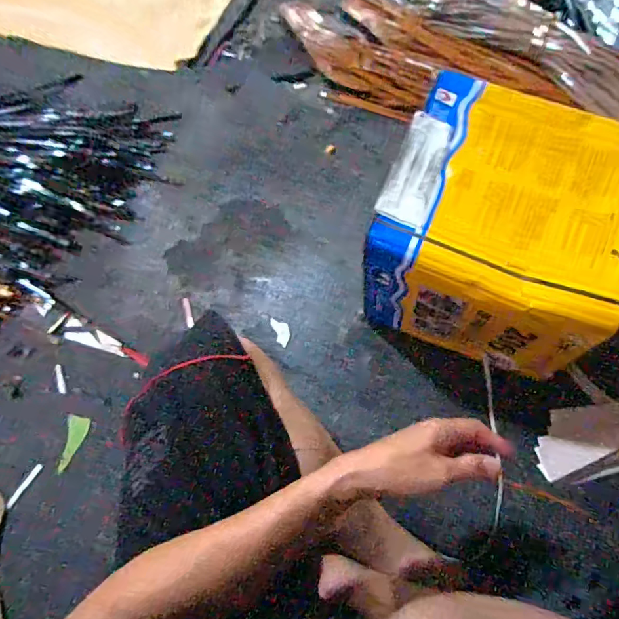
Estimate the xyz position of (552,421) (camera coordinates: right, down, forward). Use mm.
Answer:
(325, 151, 572)

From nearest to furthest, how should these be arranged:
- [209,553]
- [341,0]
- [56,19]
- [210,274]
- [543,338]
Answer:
[209,553] → [543,338] → [210,274] → [341,0] → [56,19]

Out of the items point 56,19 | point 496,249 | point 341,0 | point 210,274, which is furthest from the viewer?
point 56,19

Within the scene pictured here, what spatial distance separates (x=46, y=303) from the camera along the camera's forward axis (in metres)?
0.758

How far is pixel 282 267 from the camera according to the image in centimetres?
72.7

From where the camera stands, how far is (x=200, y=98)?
874mm

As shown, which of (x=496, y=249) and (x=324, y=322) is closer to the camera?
(x=496, y=249)

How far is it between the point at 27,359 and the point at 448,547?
25.14 inches

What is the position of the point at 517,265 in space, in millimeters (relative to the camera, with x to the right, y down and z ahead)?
(213, -43, 455)

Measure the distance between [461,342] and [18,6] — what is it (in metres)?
1.226

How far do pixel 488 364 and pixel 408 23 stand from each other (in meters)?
0.651

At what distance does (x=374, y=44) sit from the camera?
0.881 metres

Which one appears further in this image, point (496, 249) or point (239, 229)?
point (239, 229)

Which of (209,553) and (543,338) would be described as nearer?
(209,553)

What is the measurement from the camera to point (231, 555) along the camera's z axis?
14.20 inches

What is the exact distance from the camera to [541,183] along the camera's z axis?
46.7 cm

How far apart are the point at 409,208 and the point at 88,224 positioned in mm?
529

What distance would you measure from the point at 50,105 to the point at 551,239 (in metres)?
0.840

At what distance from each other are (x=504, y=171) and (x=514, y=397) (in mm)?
291

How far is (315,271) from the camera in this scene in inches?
28.17

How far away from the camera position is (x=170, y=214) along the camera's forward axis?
0.775 meters

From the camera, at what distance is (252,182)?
31.62 inches

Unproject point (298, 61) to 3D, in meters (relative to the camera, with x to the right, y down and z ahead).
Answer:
(-0.011, -0.445, 0.900)
